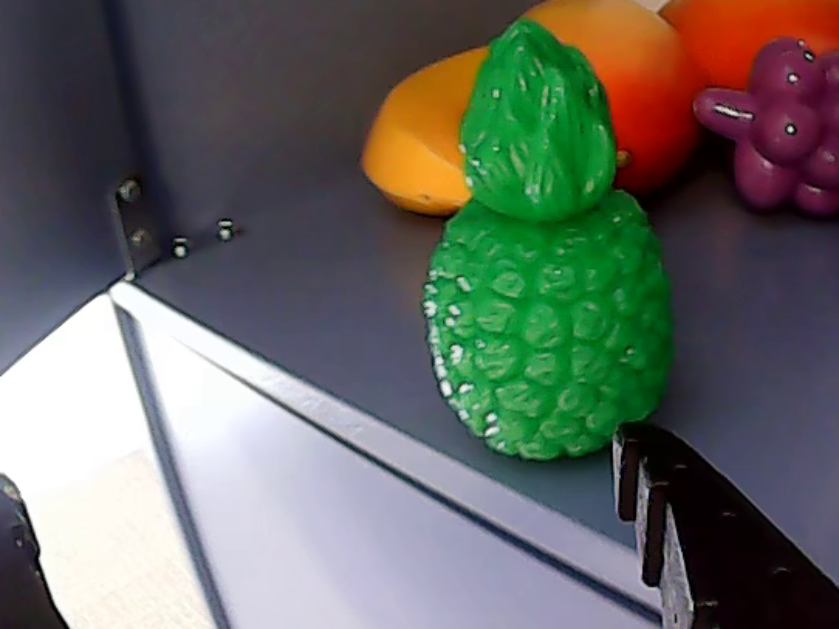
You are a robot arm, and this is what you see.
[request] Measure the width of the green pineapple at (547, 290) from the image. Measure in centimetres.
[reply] Best guess: 4 cm.
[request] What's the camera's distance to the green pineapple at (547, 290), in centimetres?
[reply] 15 cm, roughly.
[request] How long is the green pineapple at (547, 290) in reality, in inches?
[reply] It's 3 in long.
